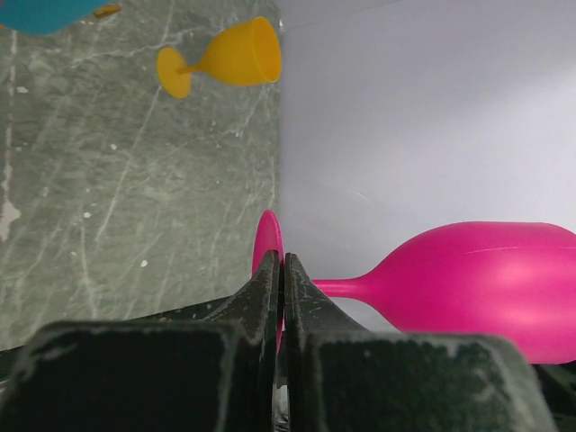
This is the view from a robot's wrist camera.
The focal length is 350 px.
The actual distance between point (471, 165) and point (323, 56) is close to 45.4 cm.
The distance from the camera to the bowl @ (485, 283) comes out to 16.5 cm.
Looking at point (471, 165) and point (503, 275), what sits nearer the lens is point (503, 275).
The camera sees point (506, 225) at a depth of 18.9 cm.
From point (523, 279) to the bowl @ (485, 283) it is 1.8 cm.
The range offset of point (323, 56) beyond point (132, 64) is 43.1 cm.
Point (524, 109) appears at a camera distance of 70.6 cm.
